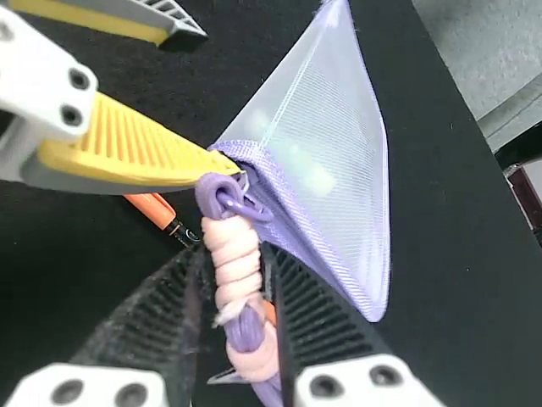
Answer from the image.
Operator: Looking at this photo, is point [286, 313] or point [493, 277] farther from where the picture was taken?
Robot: point [493, 277]
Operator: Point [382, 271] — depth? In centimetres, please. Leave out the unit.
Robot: 30.2
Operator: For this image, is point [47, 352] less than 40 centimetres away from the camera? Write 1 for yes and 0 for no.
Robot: 1
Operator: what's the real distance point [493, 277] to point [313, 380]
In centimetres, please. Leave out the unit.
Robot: 34.5
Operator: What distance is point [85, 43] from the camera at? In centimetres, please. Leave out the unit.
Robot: 25.7
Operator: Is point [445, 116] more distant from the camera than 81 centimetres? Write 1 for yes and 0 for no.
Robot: 0
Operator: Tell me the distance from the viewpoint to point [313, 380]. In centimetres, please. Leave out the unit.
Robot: 7.7
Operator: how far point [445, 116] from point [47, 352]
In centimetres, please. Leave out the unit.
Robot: 39.0
